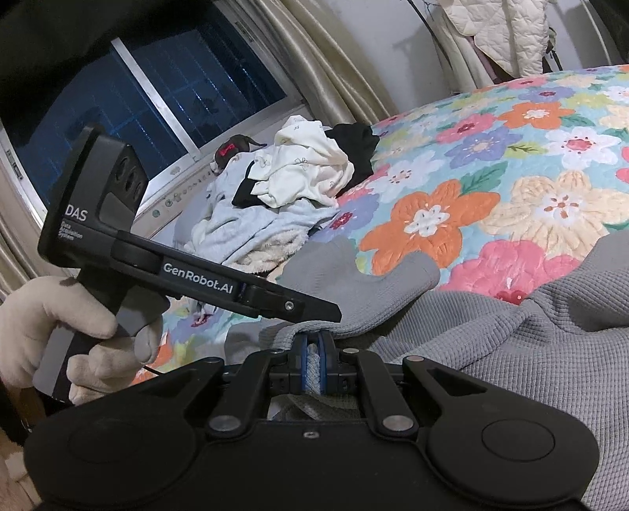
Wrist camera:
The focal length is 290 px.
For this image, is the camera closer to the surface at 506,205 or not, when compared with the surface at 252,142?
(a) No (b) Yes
b
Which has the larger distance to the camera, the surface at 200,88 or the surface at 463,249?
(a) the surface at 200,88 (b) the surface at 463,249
a
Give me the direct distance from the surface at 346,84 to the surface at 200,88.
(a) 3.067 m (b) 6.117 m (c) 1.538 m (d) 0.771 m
d
